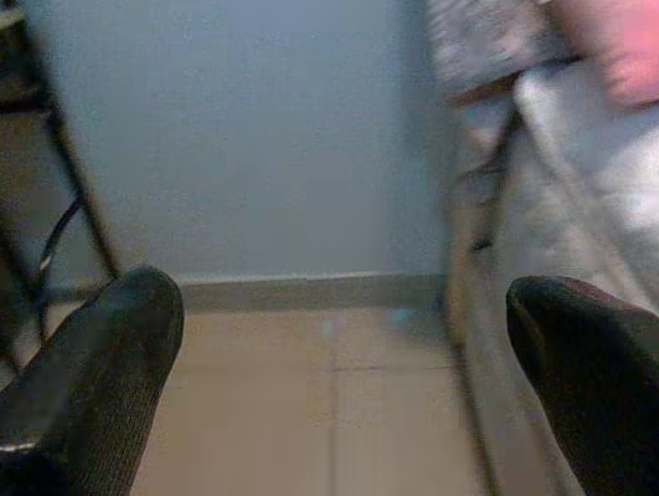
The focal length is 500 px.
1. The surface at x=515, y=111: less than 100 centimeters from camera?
Yes
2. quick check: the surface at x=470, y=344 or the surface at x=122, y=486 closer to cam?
The surface at x=122, y=486
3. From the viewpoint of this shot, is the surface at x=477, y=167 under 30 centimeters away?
No
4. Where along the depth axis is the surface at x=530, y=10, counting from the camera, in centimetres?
About 59.0 centimeters
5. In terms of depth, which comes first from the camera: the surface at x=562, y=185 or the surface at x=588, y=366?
The surface at x=588, y=366
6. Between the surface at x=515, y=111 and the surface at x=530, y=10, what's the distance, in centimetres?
About 11.5 centimeters
